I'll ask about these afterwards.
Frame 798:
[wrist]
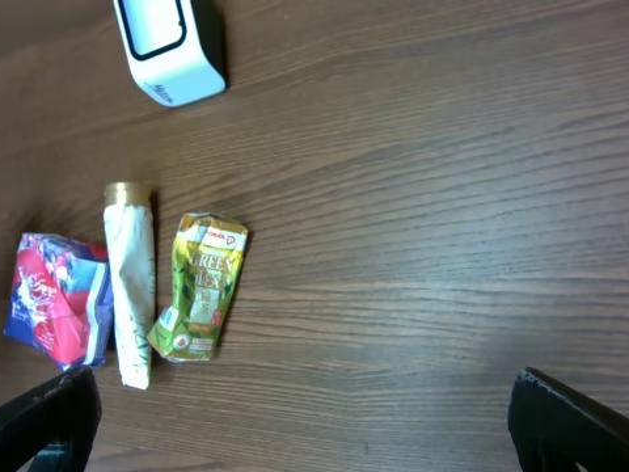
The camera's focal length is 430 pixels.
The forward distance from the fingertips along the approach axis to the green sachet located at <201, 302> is two hundred fifty-six millimetres.
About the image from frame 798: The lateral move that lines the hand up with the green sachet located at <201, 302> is ninety-four millimetres left.
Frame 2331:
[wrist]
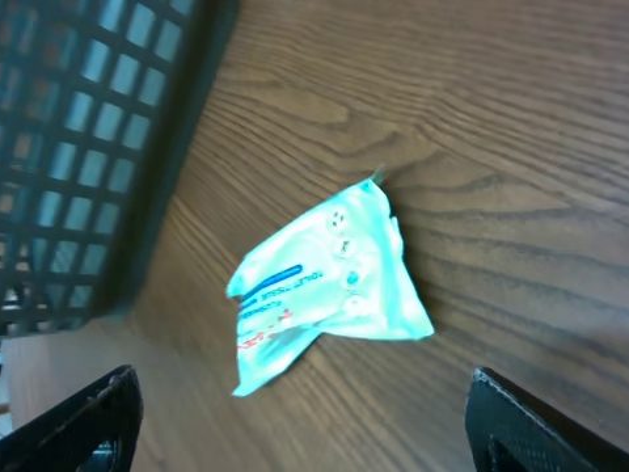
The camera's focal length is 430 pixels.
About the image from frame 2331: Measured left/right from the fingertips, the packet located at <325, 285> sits eleven millimetres right.
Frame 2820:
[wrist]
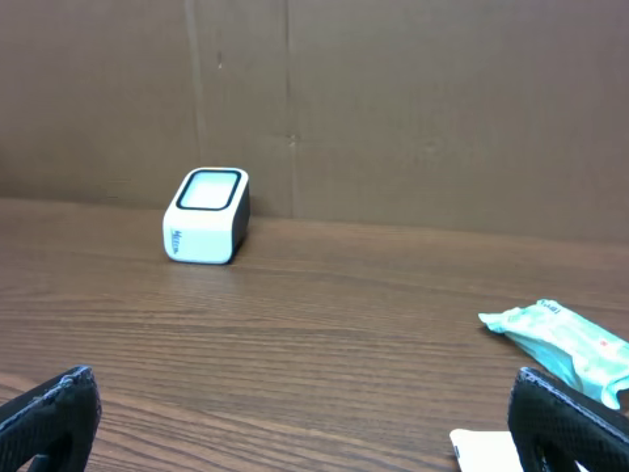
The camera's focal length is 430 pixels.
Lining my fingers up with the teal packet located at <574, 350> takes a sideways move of two hundred nineteen millimetres right.
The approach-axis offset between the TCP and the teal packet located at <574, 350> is two hundred millimetres.
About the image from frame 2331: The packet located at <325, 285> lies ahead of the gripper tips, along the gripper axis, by one hundred seven millimetres.
